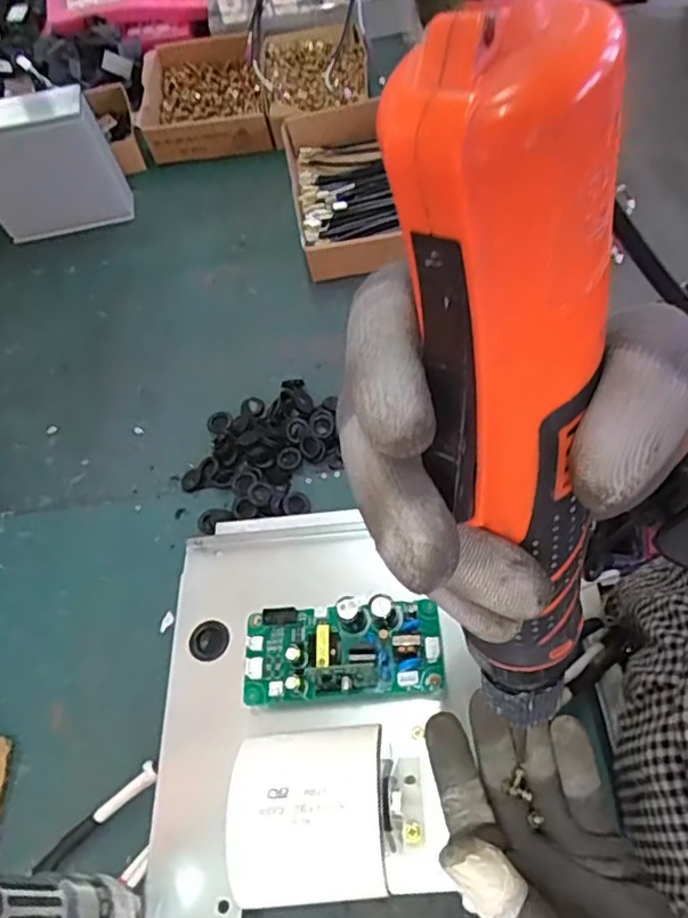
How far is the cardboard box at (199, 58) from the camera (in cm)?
94.0
